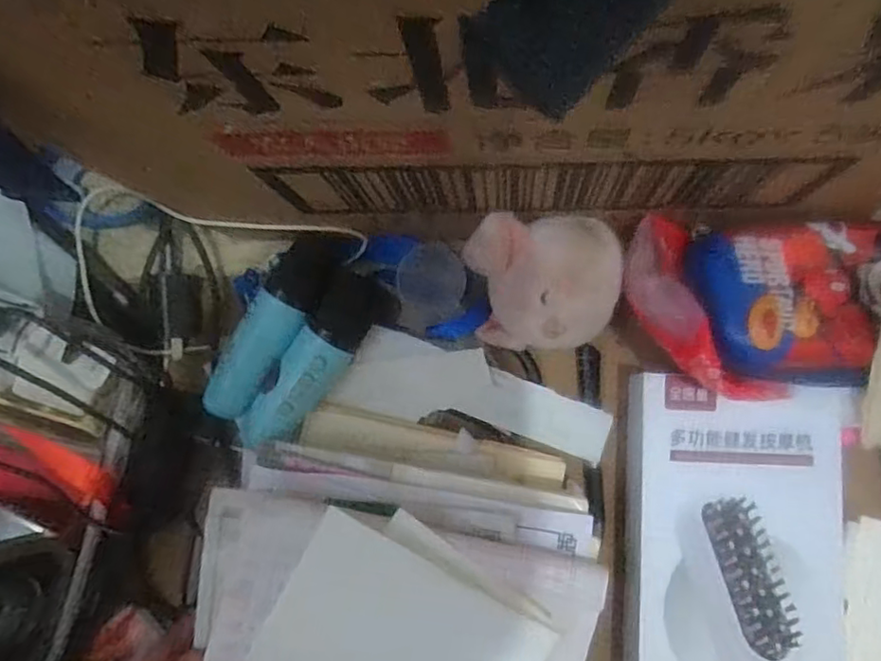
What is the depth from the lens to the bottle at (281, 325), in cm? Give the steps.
Edge pixels: (328, 234), (210, 415)
Physical span parallel to the image plane ≈ 14.2 cm
Span in pixels = √((328 − 210)² + (415 − 234)²) = 216 px
Focal length ≈ 620 px
Depth = focal length × physical span ÷ span in pixels = 620 × 14.2 ÷ 216 = 40.8 cm
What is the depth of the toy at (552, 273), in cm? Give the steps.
Edge pixels: (462, 257), (623, 257)
Physical span parallel to the image plane ≈ 10.2 cm
Span in pixels = 623 − 462 = 161 px
Depth = focal length × physical span ÷ span in pixels = 620 × 10.2 ÷ 161 = 39.3 cm
